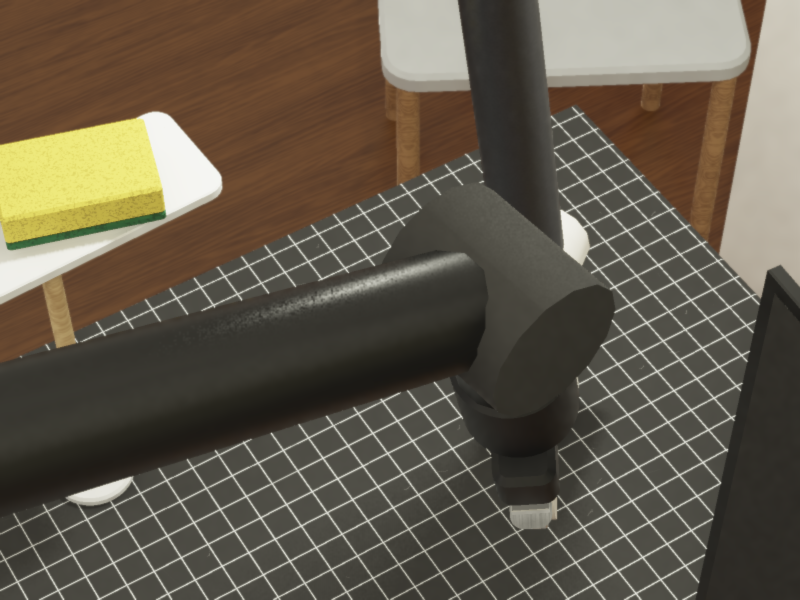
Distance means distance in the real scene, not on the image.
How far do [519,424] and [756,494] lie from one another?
0.576 feet

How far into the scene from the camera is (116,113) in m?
2.890

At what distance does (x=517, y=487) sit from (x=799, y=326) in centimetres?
16.5

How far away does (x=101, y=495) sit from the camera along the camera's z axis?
1.369m

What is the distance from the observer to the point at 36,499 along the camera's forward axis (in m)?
0.723

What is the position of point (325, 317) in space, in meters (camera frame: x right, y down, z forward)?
(-0.031, 0.007, 0.797)

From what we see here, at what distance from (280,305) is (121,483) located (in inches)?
24.13

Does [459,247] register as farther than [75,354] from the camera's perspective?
Yes

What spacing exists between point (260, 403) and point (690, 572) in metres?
0.635

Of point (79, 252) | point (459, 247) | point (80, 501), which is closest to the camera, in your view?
point (459, 247)

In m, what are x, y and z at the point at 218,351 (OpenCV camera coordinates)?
(-0.071, 0.020, 0.764)

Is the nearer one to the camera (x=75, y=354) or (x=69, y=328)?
(x=75, y=354)

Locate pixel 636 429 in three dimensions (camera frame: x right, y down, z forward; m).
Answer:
(0.172, 0.094, 1.413)

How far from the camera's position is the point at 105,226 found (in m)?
1.170

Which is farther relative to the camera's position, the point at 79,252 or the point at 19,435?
the point at 79,252

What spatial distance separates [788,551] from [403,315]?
330 mm

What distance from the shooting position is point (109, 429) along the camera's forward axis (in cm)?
72.9

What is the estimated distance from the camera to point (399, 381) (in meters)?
0.824

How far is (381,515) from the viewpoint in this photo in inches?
53.81

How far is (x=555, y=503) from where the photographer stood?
1.101 m

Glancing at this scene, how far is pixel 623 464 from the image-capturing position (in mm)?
1394

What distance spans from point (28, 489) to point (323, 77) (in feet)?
7.414

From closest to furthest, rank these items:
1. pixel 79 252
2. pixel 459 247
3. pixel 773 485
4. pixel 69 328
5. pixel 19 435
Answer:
pixel 19 435 → pixel 459 247 → pixel 773 485 → pixel 79 252 → pixel 69 328
